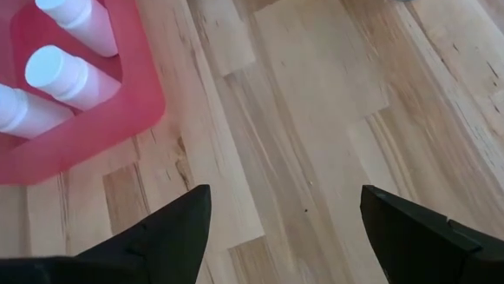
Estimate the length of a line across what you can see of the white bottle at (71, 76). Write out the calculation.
True size ≈ 3.8 cm
Edge pixels: (60, 100), (81, 59)
Apparent size = √((81 - 60)² + (100 - 59)²) = 46 px
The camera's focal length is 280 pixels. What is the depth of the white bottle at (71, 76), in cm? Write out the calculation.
Depth = focal length · true size / apparent size = 280 · 3.8 / 46 = 23.1 cm
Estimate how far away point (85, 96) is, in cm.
23.9
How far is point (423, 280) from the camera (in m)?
0.072
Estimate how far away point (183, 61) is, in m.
0.273
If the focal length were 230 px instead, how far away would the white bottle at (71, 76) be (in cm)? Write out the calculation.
Depth = focal length · true size / apparent size = 230 · 3.8 / 46 = 19.0 cm
